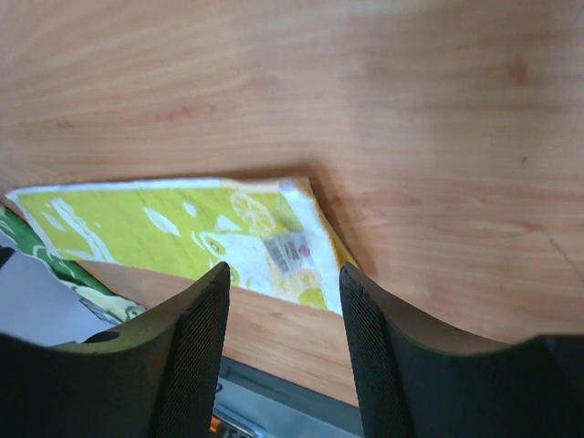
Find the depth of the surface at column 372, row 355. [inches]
Around 3.7 in.
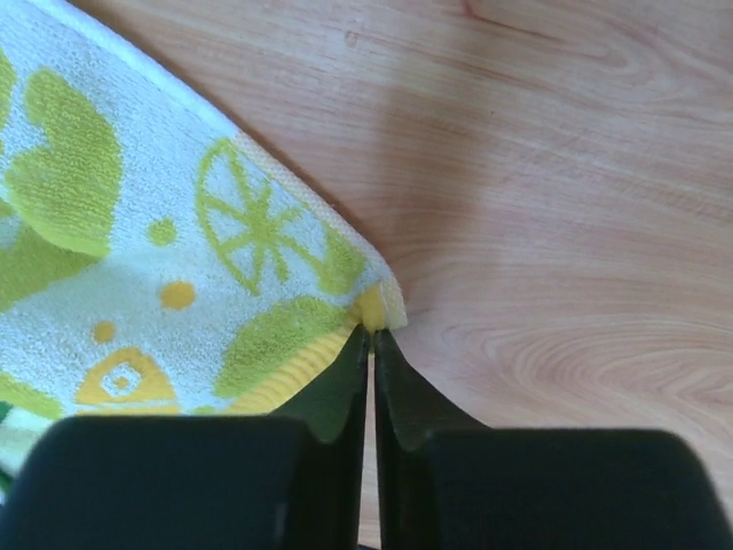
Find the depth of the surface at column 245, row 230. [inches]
Around 5.1 in.
